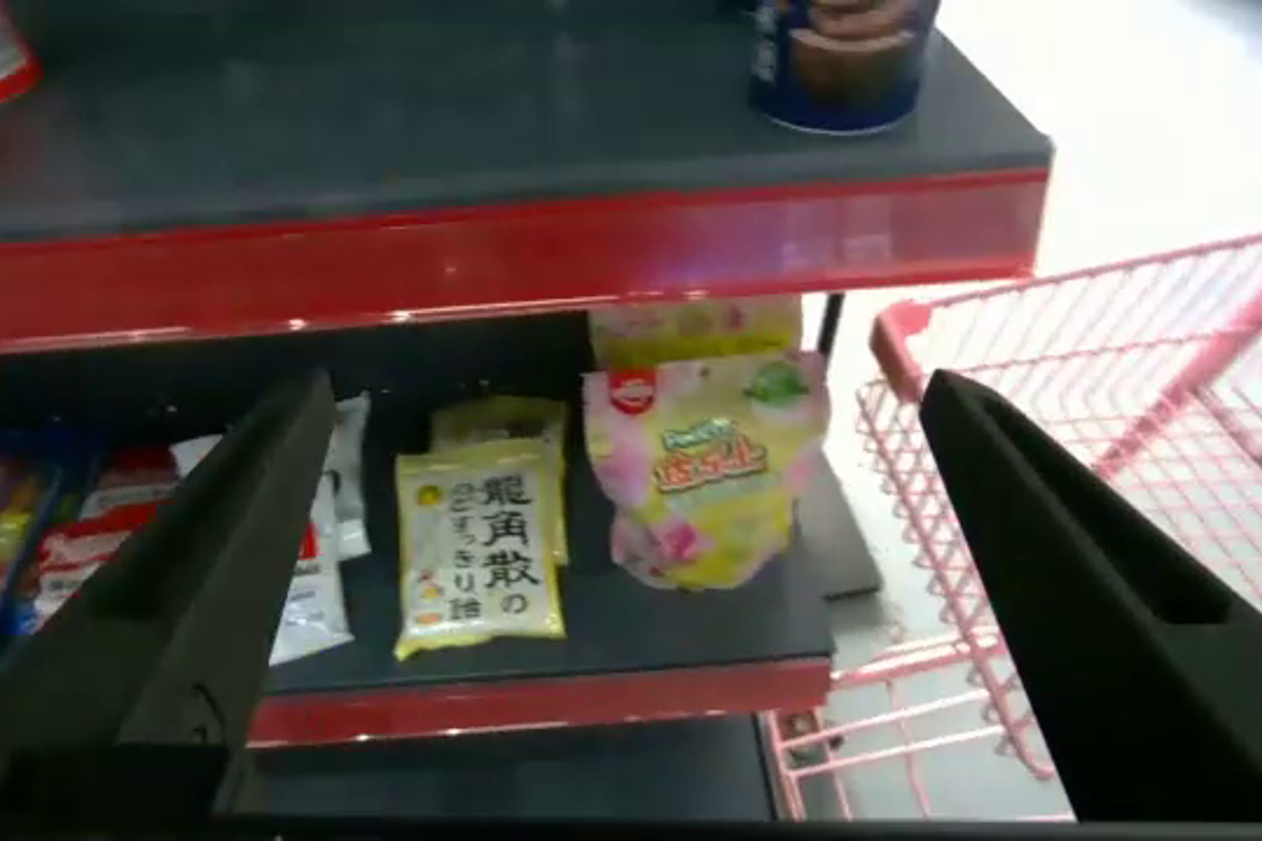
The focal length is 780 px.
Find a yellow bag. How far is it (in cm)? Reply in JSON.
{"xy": [477, 491], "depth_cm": 67.0}
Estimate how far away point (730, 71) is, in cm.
33.1
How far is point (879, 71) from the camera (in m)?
0.27
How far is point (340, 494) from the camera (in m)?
0.68
